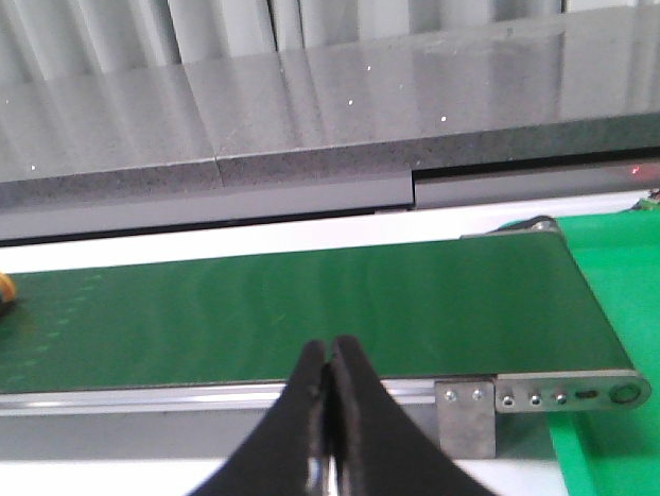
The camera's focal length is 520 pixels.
<question>Tell me the distance from the camera to pixel (540,251). I need it in inches. Just the number.</question>
<answer>15.6</answer>
<question>Guess how far pixel (531,438) is from the lens. I need it in inches. Just the number.</question>
<answer>13.6</answer>
<question>What's the camera's distance to pixel (584,347)? I need it in inches. Just the number.</question>
<answer>12.2</answer>
<question>Camera-to-pixel (45,351) range? I need it in inches. Just the number.</question>
<answer>15.1</answer>
<question>Find the real distance, not the image one, between pixel (531,438) and pixel (584,347). I need it in inches. Just the number.</question>
<answer>3.0</answer>
